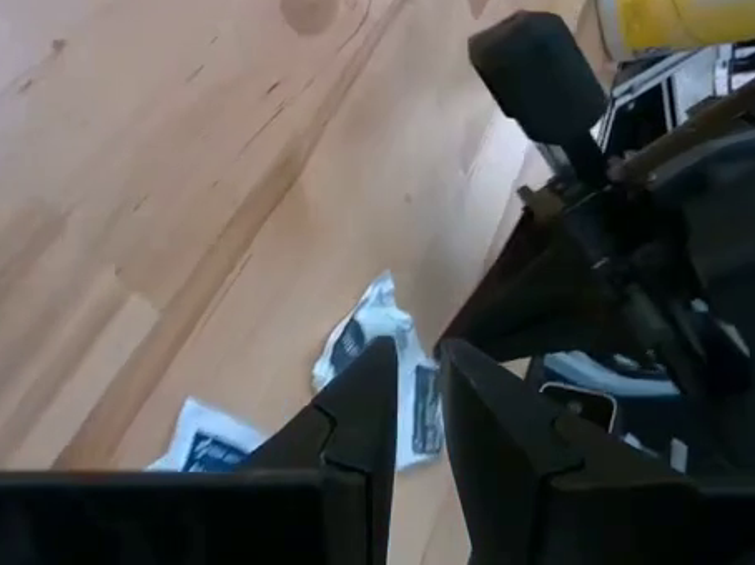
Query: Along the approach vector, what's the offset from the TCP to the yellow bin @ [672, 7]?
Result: About 351 mm
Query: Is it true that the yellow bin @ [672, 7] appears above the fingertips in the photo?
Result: Yes
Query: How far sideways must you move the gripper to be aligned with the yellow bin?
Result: 219 mm right
